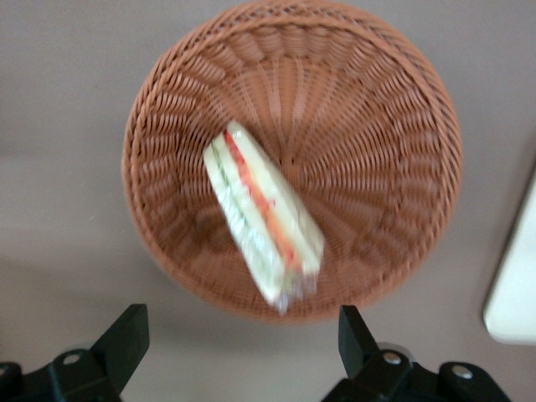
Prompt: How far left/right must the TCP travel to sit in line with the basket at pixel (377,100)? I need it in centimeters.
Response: 10.9 centimeters right

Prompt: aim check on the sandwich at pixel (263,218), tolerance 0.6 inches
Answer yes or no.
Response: no

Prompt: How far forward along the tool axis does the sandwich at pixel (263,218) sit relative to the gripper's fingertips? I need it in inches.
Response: roughly 3.7 inches

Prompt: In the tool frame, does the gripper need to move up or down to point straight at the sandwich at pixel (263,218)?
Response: up

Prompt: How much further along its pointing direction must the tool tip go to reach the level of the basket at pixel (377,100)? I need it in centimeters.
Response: roughly 15.0 centimeters

